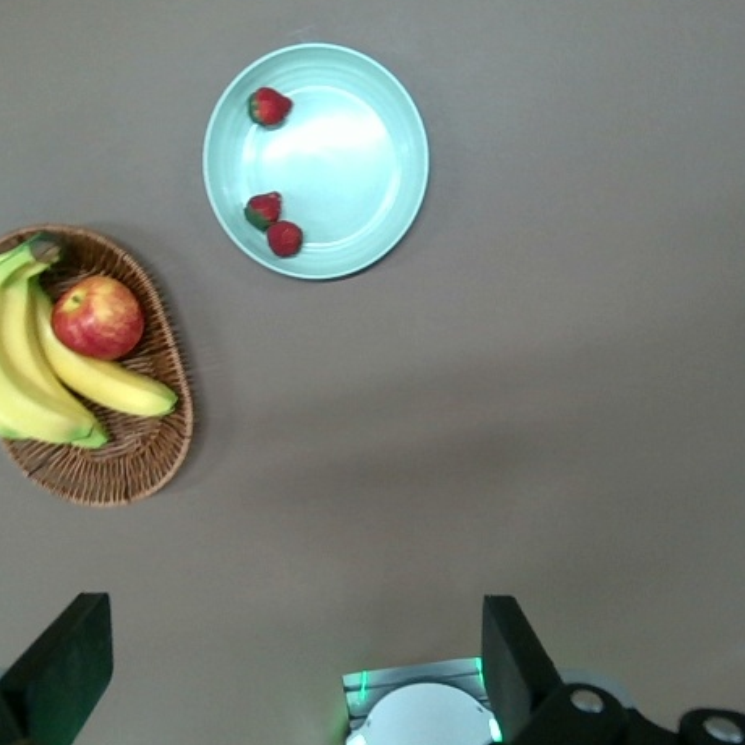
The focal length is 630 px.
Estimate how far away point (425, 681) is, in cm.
69.1
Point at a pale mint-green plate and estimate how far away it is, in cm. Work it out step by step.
Pixel: (345, 162)
Endpoints: (315, 44), (315, 279)
Size in the image = 279 - 44 = 235 px
True size ≈ 19.8 cm
Depth = focal length · true size / size in the image = 630 · 19.8 / 235 = 53.1 cm
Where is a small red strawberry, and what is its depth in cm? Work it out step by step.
Pixel: (266, 106)
Endpoints: (251, 97), (285, 117)
Size in the image = √((285 - 251)² + (117 - 97)²) = 39 px
True size ≈ 3.2 cm
Depth = focal length · true size / size in the image = 630 · 3.2 / 39 = 51.7 cm
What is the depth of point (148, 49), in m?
0.556
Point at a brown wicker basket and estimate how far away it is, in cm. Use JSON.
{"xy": [144, 454], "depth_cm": 63.0}
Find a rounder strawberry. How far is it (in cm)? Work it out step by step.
Pixel: (263, 209)
Endpoints: (249, 221), (279, 195)
Size in the image = √((279 - 249)² + (221 - 195)²) = 40 px
True size ≈ 3.7 cm
Depth = focal length · true size / size in the image = 630 · 3.7 / 40 = 58.3 cm
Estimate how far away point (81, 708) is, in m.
0.133
